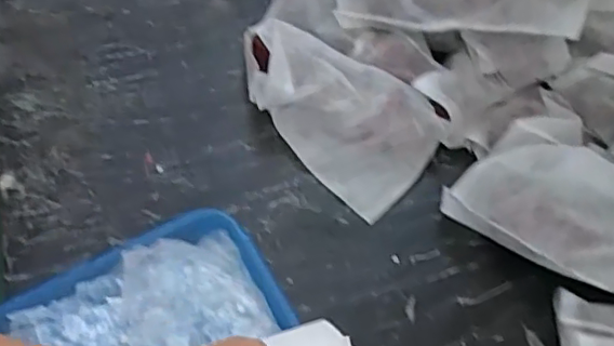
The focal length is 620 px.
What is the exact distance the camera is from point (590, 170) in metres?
0.673

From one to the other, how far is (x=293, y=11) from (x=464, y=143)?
299 millimetres

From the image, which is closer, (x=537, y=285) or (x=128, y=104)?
(x=537, y=285)

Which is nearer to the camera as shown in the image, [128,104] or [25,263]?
[25,263]

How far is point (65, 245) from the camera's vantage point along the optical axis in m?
0.739

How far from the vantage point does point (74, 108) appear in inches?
33.73

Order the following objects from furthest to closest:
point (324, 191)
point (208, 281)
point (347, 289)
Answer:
point (324, 191) → point (347, 289) → point (208, 281)

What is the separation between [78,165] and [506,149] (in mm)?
529

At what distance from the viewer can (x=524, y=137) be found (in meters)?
0.693

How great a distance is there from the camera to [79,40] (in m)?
0.917

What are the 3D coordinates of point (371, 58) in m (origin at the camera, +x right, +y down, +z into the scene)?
(0.086, -0.152, 0.827)

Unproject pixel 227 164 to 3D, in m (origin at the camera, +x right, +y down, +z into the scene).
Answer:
(-0.101, -0.010, 0.790)

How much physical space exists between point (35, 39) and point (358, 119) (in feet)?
1.688

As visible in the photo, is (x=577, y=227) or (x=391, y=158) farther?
(x=391, y=158)

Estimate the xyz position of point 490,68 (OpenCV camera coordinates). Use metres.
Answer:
(0.229, -0.130, 0.774)

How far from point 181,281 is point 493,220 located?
1.115 feet

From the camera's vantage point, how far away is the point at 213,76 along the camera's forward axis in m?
0.865

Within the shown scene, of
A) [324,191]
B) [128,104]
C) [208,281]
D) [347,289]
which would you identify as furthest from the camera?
[128,104]

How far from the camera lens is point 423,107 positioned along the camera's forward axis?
765 mm

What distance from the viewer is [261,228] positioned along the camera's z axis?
74.6 centimetres

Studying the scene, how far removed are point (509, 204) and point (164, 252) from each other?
1.216 feet

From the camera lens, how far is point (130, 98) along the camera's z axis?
2.833 feet

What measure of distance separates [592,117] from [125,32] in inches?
25.61
